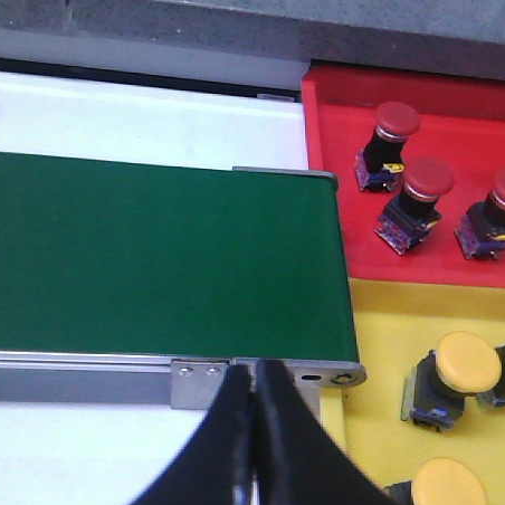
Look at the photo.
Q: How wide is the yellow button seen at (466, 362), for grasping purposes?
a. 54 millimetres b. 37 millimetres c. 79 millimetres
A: b
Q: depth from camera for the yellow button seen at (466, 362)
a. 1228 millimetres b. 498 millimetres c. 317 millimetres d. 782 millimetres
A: c
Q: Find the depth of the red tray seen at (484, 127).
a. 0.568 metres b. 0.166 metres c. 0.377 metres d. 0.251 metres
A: a
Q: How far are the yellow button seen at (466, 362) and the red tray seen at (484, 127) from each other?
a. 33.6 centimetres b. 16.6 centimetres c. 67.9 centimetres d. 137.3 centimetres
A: a
